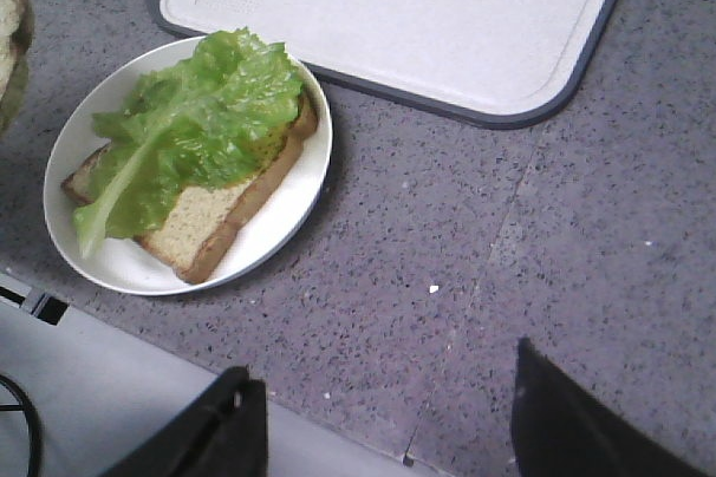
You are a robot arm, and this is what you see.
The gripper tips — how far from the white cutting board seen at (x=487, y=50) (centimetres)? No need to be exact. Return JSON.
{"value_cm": 30}
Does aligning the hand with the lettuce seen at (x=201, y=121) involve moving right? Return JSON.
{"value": false}
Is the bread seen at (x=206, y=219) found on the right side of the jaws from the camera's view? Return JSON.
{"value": false}
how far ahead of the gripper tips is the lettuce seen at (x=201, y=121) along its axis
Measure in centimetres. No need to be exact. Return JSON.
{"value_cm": 23}
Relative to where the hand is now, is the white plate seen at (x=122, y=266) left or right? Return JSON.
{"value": "left"}
